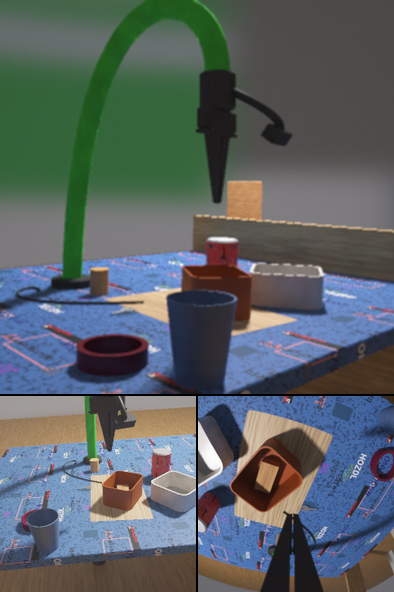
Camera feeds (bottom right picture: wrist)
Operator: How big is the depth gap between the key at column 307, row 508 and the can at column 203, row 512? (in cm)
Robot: By about 9 centimeters.
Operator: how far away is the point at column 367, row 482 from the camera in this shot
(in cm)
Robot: That's 35 centimeters.
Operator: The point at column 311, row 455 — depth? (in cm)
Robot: Depth: 31 centimeters.
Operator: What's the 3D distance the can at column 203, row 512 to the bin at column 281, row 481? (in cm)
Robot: Around 23 centimeters.
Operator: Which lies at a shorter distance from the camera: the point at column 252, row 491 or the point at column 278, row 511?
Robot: The point at column 252, row 491, by the look of it.
